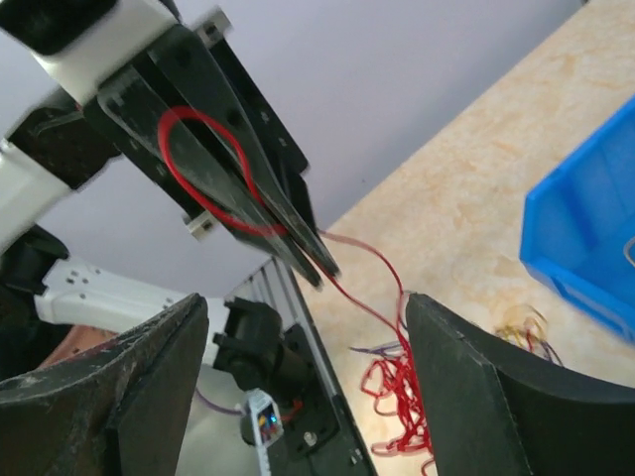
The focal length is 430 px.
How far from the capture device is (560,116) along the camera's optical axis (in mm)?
584

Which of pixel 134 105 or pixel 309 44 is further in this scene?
pixel 309 44

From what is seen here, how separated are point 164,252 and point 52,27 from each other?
642 millimetres

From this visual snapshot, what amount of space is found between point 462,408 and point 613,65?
2.193ft

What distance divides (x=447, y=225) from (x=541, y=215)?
0.676 ft

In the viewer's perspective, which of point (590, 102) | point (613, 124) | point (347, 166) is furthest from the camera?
point (347, 166)

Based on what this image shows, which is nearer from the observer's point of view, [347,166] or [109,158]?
[109,158]

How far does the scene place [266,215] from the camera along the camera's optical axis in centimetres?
18.9

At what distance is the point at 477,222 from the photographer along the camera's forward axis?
0.56 m

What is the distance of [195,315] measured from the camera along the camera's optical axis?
0.430 ft

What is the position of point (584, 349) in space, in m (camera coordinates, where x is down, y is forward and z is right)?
(0.100, 0.378, 0.239)

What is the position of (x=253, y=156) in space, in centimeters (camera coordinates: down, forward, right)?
(-3.6, 19.1, -2.8)

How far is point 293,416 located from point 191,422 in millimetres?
225

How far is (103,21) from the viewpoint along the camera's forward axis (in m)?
0.18

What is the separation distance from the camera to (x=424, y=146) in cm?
75.4

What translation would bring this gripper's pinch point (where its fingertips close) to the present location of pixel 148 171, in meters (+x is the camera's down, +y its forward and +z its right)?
(-0.055, 0.063, -0.081)

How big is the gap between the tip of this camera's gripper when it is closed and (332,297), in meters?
0.51

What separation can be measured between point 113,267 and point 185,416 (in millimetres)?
720

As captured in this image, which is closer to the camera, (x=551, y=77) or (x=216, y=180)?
(x=216, y=180)

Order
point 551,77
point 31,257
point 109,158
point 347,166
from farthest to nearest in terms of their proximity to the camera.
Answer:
1. point 347,166
2. point 551,77
3. point 31,257
4. point 109,158

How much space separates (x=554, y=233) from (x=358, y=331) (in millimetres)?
273

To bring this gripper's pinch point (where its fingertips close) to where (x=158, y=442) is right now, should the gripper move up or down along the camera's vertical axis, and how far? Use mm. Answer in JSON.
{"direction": "down", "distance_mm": 27}

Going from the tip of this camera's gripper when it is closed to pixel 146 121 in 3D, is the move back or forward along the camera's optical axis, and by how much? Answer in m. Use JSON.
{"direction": "forward", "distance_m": 0.037}

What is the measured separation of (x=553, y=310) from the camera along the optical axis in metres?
0.42

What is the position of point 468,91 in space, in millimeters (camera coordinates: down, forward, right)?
(-268, 784, 278)

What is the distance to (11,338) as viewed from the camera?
2.679 feet

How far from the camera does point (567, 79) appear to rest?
62.4 cm
